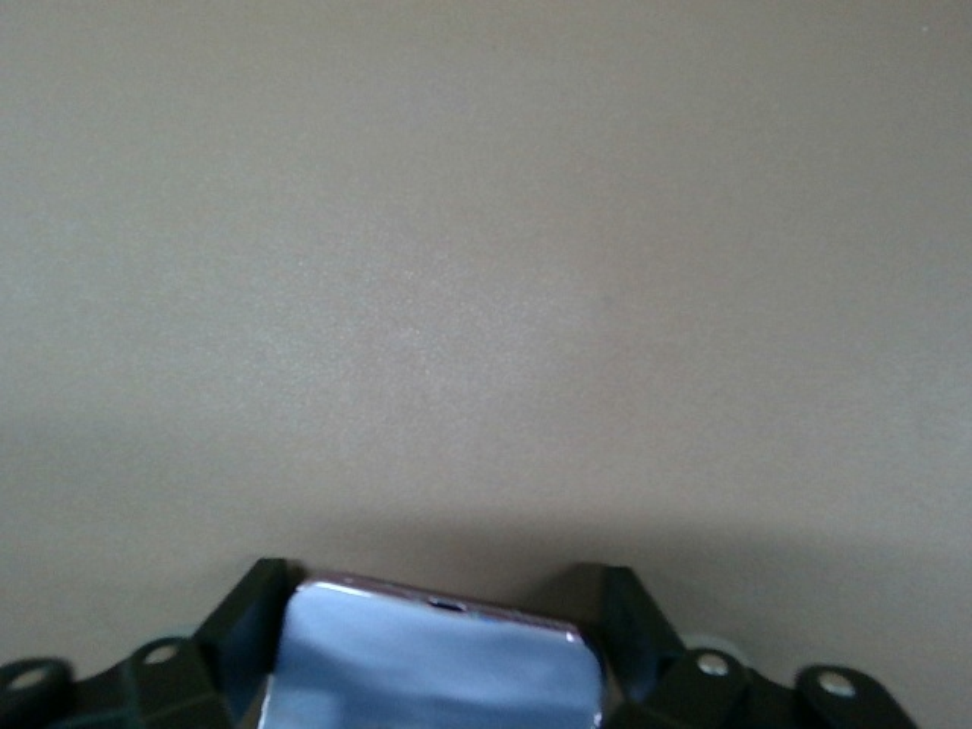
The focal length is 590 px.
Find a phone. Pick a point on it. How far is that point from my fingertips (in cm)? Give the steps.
Where the fingertips would meet: pixel (451, 580), depth ≈ 16.4 cm
Phone: pixel (375, 653), depth ≈ 12.6 cm
Forward = object depth - fingertip depth = 12.6 - 16.4 = -3.8 cm
Right of the fingertips ≈ -1.4 cm
Down from the fingertips ≈ 0.2 cm
Distance = √(forward² + right² + down²) = √((-3.8)² + (-1.4)² + 0.2²) = 4.1 cm
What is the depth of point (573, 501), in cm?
15.1
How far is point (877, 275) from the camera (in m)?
0.156
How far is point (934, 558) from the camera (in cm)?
14.6
